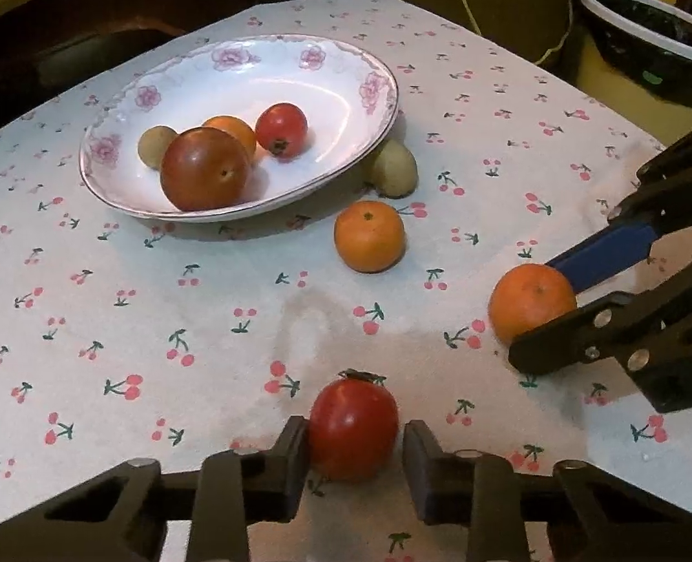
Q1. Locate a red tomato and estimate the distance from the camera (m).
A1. <353, 427>, 0.141 metres

